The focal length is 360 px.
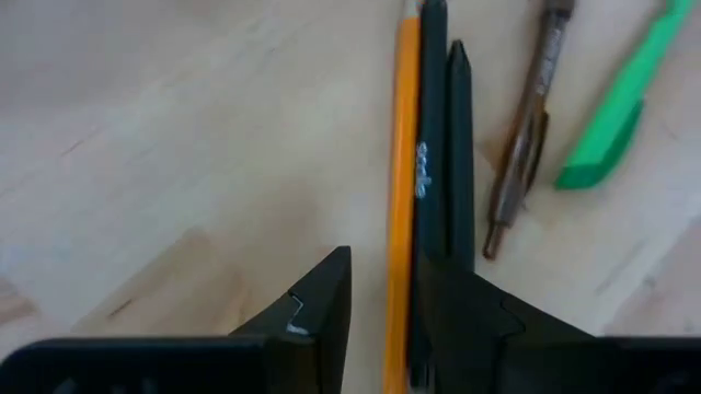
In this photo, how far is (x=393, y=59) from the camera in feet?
0.419

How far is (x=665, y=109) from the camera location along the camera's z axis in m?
0.152

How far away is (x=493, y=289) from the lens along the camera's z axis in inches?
2.99

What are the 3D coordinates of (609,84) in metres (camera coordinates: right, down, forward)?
(0.107, -0.049, 0.147)

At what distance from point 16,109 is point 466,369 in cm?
14.1

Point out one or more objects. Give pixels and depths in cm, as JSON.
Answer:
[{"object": "orange pencil", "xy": [402, 164], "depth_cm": 12.1}, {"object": "matte black pen", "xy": [437, 154], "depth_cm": 12.3}]

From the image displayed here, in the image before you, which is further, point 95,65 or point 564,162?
point 564,162

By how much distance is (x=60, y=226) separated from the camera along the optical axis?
4.11 inches

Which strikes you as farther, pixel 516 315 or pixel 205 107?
pixel 205 107

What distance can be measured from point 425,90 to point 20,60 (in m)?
0.126

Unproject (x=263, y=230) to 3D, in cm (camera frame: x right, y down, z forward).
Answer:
(-2.9, 1.0, 11.6)

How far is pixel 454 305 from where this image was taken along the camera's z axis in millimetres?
76

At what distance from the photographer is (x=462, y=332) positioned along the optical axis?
0.237ft

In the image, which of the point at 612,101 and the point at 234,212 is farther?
the point at 612,101

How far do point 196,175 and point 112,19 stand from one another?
0.183 ft

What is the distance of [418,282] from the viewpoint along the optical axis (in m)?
0.106

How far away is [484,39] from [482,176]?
0.175 feet

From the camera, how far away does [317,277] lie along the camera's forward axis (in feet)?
0.271
